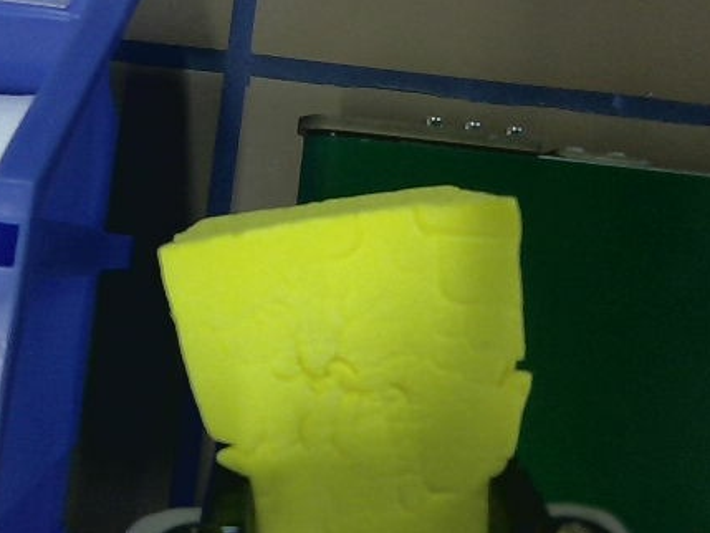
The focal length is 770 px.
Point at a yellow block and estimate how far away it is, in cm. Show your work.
Pixel: (351, 326)
Opposite edges: (201, 411), (516, 368)
Apparent size = sqrt((516 - 201)^2 + (411 - 368)^2) = 318 px
True size: about 5.7 cm
Distance = focal length * true size / apparent size = 770 * 5.7 / 318 = 13.8 cm
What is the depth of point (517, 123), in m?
0.310
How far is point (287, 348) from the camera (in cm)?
13.7
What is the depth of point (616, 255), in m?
0.241
